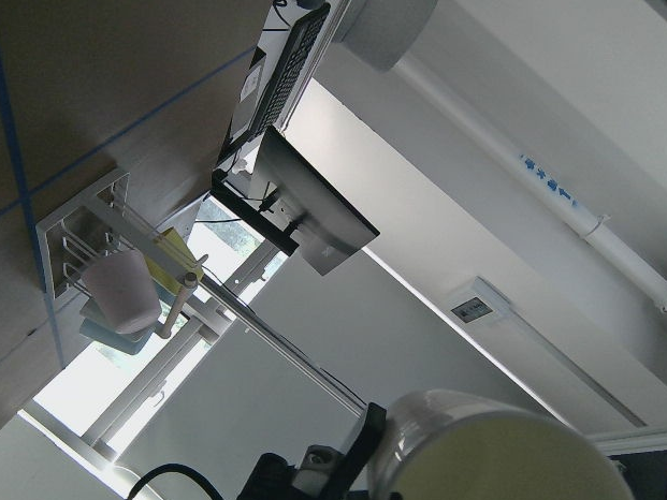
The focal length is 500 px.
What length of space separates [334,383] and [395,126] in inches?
57.22

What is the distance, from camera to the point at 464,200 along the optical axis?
2408 mm

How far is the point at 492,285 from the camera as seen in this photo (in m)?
2.64

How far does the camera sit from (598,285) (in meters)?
2.52

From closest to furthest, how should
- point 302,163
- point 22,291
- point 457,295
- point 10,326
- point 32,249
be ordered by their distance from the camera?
point 32,249, point 22,291, point 10,326, point 302,163, point 457,295

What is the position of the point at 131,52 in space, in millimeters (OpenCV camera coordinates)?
(-198, -194, 492)

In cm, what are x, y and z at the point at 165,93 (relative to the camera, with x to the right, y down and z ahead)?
(-20.5, -19.2, 61.5)

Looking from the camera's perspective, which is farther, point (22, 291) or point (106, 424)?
point (106, 424)

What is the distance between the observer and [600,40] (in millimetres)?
2241

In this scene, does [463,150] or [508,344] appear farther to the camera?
[508,344]

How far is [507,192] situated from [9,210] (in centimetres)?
235.6

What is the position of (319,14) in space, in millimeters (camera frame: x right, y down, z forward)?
(-33, -560, 1188)

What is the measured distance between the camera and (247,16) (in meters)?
0.65

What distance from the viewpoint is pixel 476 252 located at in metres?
2.54

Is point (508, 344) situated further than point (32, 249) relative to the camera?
Yes

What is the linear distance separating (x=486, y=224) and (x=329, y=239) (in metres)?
1.42

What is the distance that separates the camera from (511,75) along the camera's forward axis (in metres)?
2.55

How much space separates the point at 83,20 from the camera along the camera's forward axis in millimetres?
403

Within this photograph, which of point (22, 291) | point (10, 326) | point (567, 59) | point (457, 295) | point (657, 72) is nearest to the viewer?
point (22, 291)

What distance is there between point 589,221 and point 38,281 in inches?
95.94

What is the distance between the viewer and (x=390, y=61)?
83.86 inches

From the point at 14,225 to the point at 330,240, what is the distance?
0.75m

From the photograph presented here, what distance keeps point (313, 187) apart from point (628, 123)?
6.796 ft
